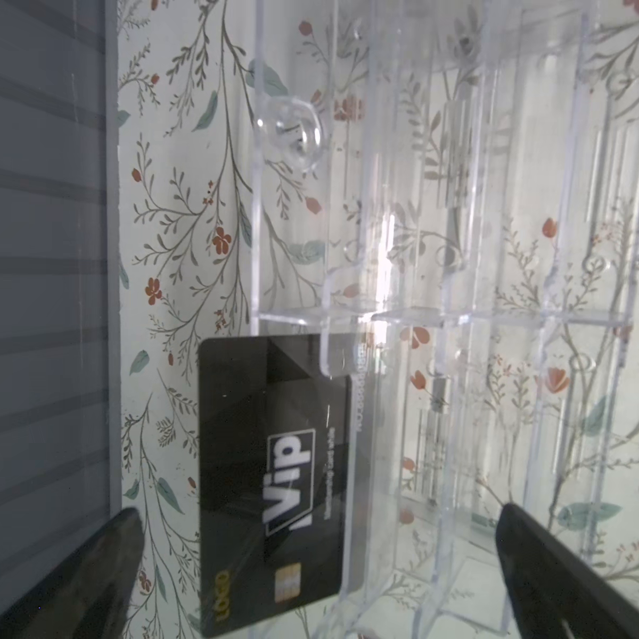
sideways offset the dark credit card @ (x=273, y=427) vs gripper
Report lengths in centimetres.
Left by 1.3 cm.
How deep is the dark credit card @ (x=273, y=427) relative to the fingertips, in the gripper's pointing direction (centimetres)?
1.7 cm.
